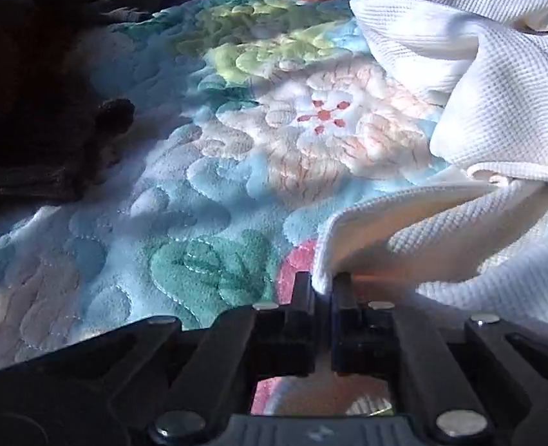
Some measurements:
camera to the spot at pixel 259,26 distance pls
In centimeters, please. 39.5 cm
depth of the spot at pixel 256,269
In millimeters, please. 216 mm
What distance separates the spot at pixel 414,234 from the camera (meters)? 0.165 m
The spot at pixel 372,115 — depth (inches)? 11.2 in
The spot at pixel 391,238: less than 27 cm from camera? yes
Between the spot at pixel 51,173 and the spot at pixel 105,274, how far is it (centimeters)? 7.1 cm
